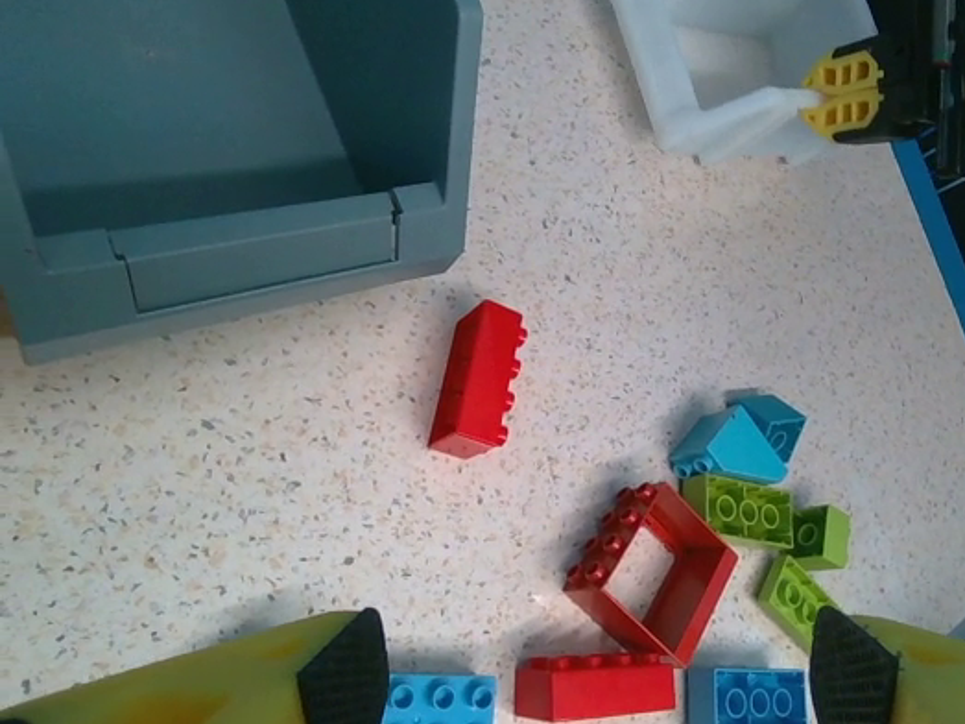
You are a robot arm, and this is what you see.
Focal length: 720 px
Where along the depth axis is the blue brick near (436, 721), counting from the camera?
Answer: 26.8 cm
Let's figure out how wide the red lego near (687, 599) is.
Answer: 6.5 cm
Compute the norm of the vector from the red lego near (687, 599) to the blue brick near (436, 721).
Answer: 13.1 cm
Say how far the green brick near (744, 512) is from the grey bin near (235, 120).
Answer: 30.9 cm
